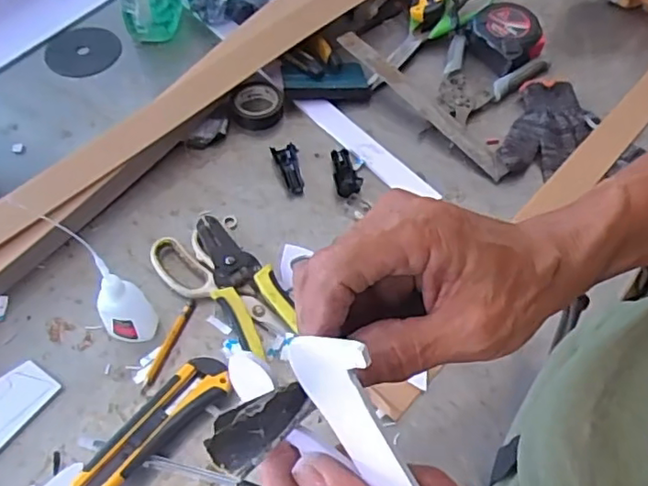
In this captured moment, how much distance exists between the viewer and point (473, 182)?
619mm

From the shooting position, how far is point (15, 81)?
2.277 ft

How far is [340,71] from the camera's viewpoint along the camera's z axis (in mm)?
694

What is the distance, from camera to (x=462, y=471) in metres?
0.470

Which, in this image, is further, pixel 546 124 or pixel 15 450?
pixel 546 124

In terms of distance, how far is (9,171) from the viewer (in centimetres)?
62.2

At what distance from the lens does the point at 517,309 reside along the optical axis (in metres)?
0.243

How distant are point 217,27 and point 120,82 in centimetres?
14.2

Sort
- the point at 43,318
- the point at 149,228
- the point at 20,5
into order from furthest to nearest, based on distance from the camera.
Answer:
the point at 20,5 > the point at 149,228 > the point at 43,318

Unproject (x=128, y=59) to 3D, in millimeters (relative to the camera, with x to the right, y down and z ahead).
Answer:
(-236, -222, 718)

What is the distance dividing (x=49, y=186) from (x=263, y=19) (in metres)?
0.299

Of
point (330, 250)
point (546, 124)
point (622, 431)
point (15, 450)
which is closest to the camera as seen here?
point (330, 250)

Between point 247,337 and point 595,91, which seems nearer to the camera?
point 247,337

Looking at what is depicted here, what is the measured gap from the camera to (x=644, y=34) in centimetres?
77.9

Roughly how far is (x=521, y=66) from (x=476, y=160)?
0.506 ft

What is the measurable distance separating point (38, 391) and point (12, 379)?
26 mm

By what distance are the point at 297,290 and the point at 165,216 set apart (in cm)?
37.2

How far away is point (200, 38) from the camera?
2.397 feet

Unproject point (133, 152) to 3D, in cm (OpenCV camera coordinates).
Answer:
(-19.1, -9.1, 59.8)

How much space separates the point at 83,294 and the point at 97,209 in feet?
0.297

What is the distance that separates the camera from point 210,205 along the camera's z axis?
1.963 ft

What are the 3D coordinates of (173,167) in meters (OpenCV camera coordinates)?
(-0.158, -0.080, 0.627)

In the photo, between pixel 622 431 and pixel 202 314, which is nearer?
pixel 622 431
